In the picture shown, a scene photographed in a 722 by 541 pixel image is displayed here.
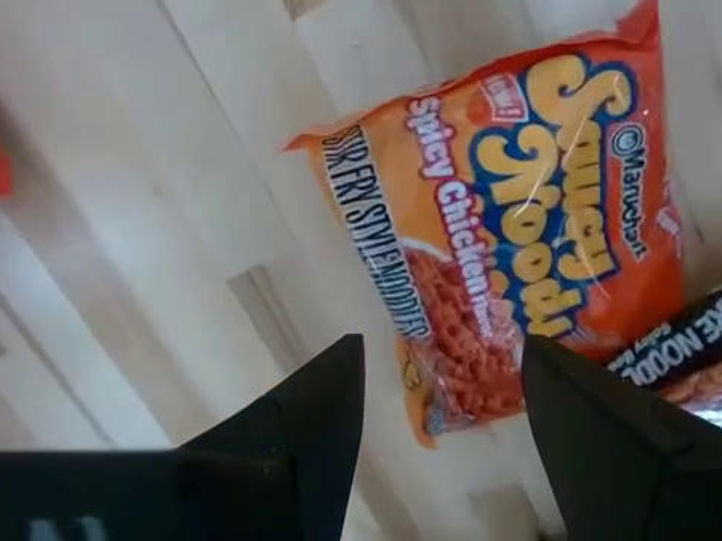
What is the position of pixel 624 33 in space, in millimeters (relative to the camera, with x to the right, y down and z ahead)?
(78, -70, 137)

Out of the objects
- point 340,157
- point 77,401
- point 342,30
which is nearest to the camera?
point 340,157

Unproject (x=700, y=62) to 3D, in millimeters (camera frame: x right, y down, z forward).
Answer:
(120, -74, 162)

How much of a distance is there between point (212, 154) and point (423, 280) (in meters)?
0.12

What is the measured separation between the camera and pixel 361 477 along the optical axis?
27.2 cm

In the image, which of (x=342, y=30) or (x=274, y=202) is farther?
(x=274, y=202)

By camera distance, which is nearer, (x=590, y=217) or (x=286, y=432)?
(x=286, y=432)

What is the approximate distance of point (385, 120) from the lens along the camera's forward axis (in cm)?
15.0

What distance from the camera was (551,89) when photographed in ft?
0.46

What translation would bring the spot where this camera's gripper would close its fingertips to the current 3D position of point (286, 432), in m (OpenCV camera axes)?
(-0.030, 0.002, -0.043)

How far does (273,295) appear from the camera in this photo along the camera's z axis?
0.794ft

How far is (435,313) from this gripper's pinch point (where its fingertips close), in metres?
0.05

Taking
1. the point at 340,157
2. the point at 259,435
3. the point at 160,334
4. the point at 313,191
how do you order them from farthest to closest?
the point at 160,334 → the point at 313,191 → the point at 340,157 → the point at 259,435

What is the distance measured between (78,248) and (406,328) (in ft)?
0.61

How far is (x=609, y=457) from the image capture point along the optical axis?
67mm

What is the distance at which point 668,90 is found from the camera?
0.551 ft

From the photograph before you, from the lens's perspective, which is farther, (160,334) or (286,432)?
(160,334)

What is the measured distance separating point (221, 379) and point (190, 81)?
0.15 m

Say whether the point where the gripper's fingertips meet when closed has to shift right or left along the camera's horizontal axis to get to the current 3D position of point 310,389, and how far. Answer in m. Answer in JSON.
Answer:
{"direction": "left", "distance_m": 0.028}

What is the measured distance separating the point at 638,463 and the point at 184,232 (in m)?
0.22

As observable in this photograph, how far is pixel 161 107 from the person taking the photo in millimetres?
220

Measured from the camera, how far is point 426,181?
0.15 m

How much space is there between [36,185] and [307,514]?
0.25 m

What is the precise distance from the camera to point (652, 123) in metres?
0.14

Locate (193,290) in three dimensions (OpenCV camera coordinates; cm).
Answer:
(-8.3, 1.0, 25.2)

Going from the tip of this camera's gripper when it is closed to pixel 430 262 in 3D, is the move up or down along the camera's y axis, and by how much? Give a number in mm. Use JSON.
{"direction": "up", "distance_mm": 22}

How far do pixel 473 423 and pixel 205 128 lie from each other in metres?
0.17
